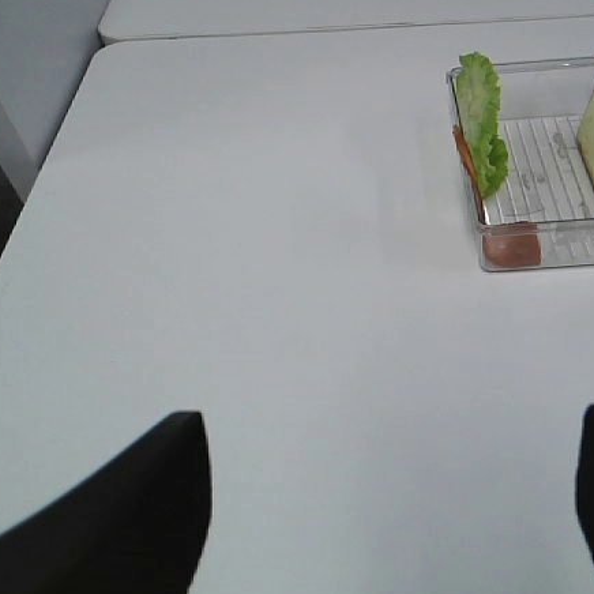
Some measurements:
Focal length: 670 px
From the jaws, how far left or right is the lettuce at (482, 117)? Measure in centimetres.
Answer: 7.1 centimetres right
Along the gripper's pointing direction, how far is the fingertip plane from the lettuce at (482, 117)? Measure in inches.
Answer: 15.3 inches
